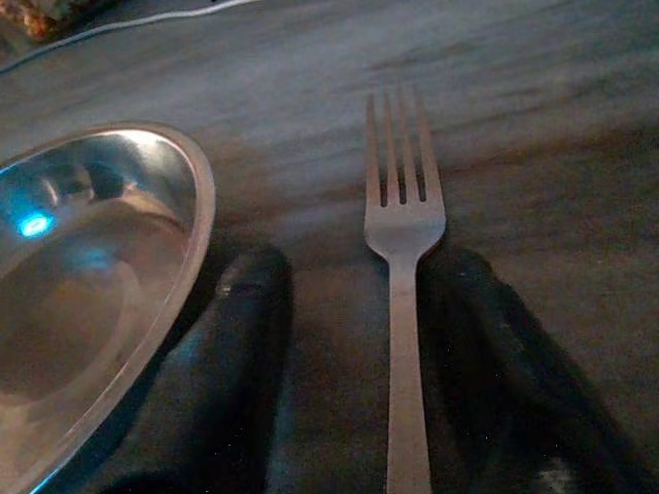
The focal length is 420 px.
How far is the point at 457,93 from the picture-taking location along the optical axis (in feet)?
0.499

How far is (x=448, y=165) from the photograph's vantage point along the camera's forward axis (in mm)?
130

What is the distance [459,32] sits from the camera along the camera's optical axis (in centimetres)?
18.1

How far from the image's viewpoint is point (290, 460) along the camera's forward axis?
8.3 centimetres

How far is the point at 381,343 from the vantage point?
0.094m

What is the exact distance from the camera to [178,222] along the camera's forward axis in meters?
0.149

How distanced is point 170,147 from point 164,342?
3.38 inches

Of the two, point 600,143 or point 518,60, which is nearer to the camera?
point 600,143

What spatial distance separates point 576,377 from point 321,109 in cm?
13.5

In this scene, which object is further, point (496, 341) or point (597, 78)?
point (597, 78)

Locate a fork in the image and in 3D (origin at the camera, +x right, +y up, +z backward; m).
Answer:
(401,268), at (0.019, -0.007, -0.109)

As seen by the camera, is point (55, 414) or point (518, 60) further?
point (518, 60)

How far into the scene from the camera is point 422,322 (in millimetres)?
101

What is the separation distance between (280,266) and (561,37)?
14.3 centimetres

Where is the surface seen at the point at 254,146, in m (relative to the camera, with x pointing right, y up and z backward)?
(-0.030, 0.037, -0.163)

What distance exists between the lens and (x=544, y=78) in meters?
0.145

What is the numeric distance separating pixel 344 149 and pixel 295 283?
5.7cm

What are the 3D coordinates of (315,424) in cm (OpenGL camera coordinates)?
(-0.3, -3.8, -8.7)
